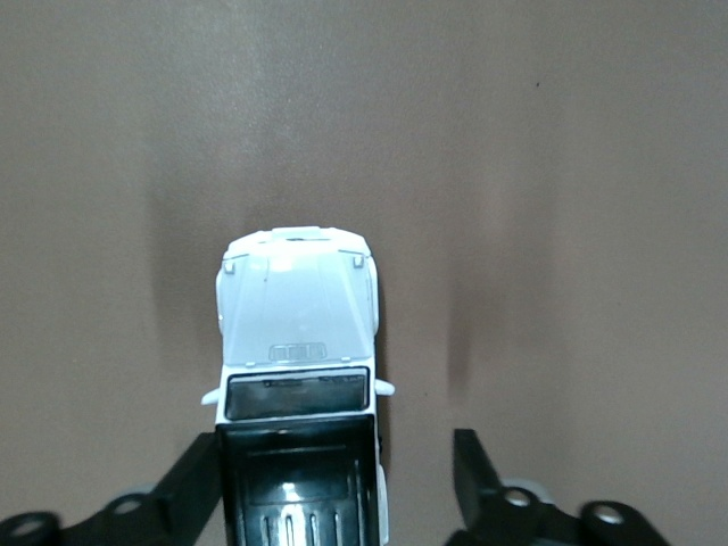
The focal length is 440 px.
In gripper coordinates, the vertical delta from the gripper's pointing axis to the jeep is thirty-six millimetres up.
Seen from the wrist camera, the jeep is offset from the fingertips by ten millimetres to the left.
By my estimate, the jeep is one hundred thirty-one millimetres from the camera.
